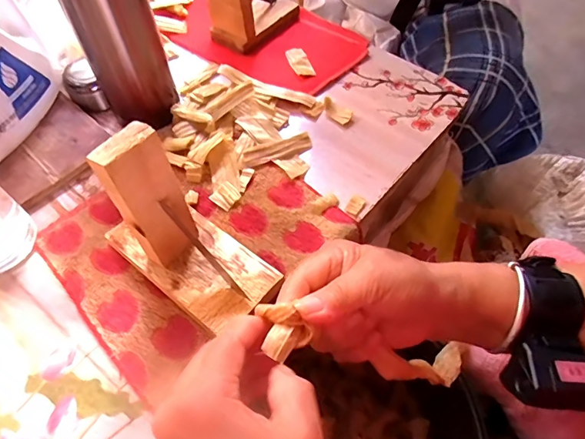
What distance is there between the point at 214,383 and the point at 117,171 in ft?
0.478

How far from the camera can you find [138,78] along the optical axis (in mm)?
436

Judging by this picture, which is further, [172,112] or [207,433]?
[172,112]

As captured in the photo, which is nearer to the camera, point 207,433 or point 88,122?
point 207,433

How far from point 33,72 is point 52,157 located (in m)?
0.091

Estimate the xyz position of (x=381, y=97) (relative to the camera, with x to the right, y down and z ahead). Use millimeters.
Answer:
(102, -140, 496)

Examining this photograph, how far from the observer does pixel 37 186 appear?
1.387 feet

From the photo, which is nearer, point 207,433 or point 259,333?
point 207,433

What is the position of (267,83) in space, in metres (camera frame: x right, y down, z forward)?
(-0.029, -0.155, 0.494)

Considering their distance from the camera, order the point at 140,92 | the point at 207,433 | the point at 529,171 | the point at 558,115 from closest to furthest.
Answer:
1. the point at 207,433
2. the point at 140,92
3. the point at 529,171
4. the point at 558,115

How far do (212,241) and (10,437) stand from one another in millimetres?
203

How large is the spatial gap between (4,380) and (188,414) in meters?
0.212

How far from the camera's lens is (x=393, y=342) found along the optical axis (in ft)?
0.986

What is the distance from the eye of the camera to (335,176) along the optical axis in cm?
43.4

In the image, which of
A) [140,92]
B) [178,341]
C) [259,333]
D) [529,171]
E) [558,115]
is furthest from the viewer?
[558,115]

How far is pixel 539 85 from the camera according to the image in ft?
3.603

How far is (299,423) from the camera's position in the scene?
0.211 m

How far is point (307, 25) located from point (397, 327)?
0.433m

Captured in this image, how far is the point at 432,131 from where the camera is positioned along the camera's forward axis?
467 mm

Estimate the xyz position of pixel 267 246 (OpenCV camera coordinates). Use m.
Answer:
(-0.023, 0.024, 0.391)

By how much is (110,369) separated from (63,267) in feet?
0.345

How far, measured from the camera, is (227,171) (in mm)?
429

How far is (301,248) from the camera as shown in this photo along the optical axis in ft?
1.274
